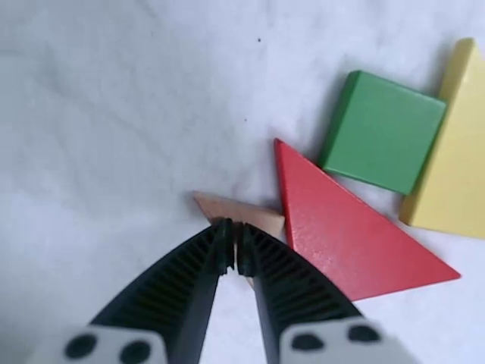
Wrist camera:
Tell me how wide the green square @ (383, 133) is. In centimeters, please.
Approximately 3.5 cm.
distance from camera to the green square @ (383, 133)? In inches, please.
It's roughly 4.6 in from the lens.
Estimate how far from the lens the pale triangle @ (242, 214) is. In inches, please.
4.9 in from the camera.
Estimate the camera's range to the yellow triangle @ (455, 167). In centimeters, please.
Looks like 12.2 cm.
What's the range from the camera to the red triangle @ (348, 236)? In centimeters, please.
I'd estimate 12.8 cm.
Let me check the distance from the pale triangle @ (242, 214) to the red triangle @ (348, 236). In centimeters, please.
It comes to 4.0 cm.
